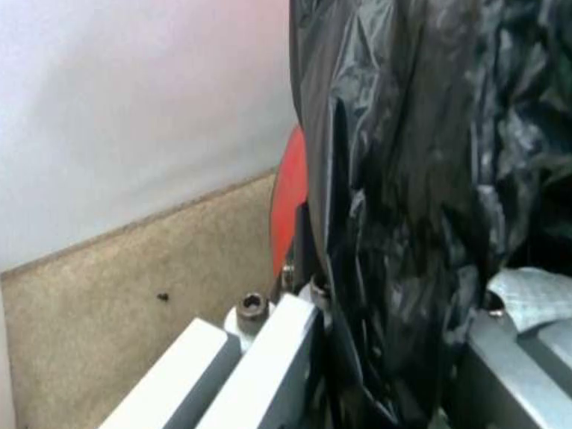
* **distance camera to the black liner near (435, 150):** 0.06 m
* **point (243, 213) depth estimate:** 0.45 m
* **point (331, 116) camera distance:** 0.08 m
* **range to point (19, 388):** 0.36 m
